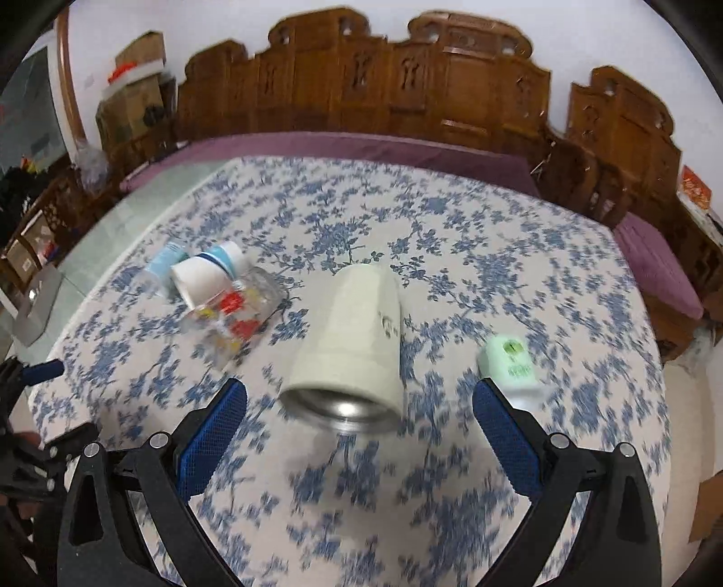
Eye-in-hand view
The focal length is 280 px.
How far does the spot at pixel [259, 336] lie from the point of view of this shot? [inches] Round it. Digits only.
11
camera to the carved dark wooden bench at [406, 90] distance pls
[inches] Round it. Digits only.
36
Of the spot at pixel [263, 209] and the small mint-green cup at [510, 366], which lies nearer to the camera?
small mint-green cup at [510, 366]
